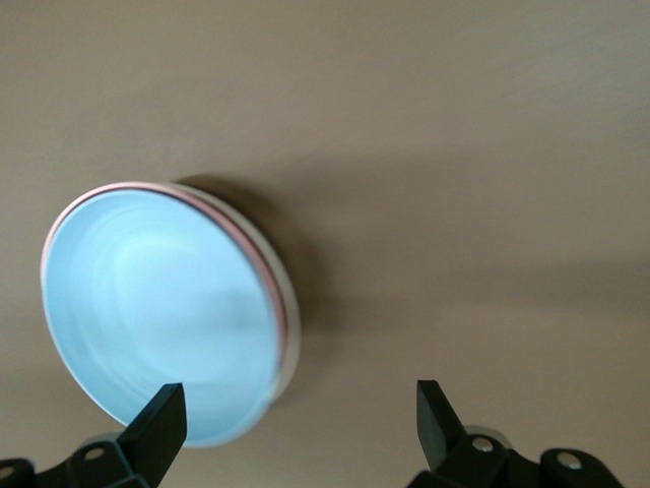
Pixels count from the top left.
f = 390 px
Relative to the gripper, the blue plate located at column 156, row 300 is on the left.
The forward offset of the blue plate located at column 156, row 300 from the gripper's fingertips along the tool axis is 14.0 cm.
